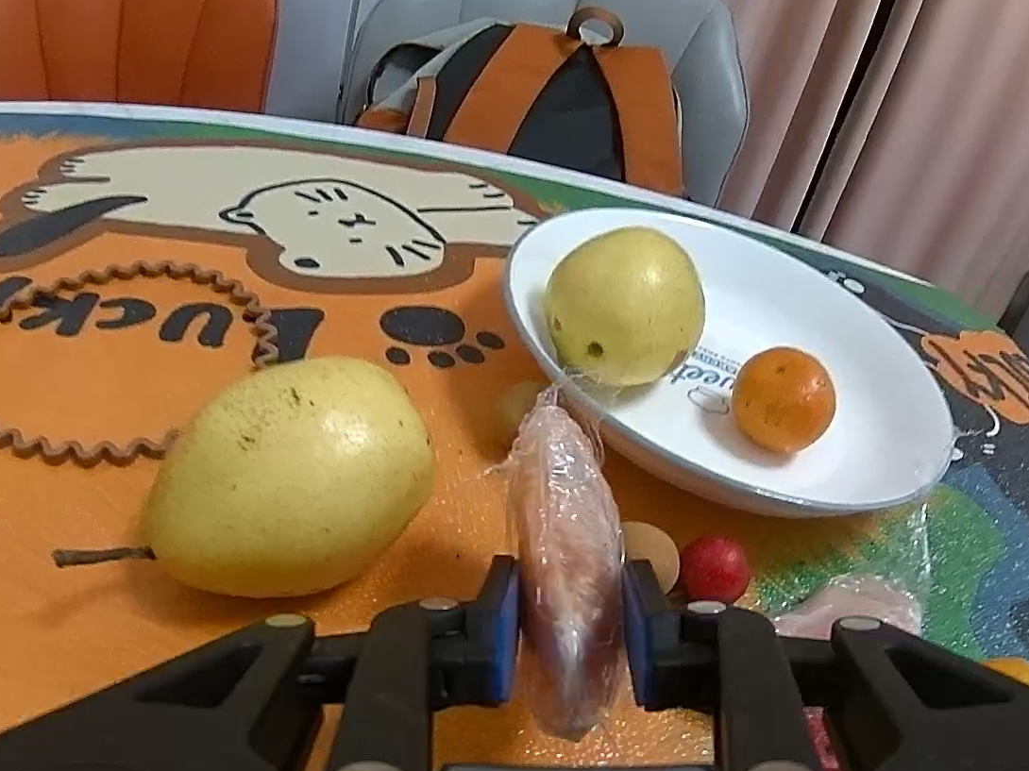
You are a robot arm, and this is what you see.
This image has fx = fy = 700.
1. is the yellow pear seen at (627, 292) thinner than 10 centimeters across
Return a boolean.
true
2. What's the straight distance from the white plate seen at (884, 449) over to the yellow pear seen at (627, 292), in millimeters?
133 millimeters
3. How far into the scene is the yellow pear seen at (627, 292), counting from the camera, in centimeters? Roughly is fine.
25 centimeters
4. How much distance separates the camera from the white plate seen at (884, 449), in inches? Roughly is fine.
11 inches
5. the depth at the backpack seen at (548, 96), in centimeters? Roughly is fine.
69 centimeters
